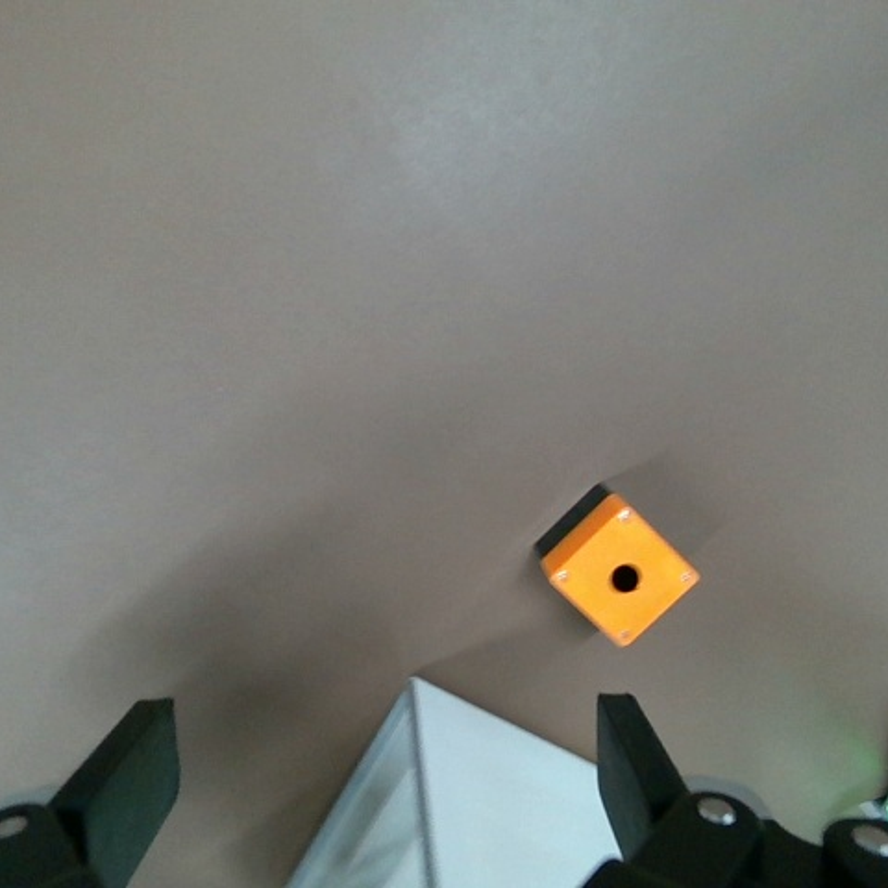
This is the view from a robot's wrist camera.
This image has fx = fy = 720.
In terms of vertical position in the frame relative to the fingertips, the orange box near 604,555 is further up.
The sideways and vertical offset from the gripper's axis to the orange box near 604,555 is 5.0 inches to the right and 2.0 inches down.
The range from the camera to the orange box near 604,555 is 18.9 inches.
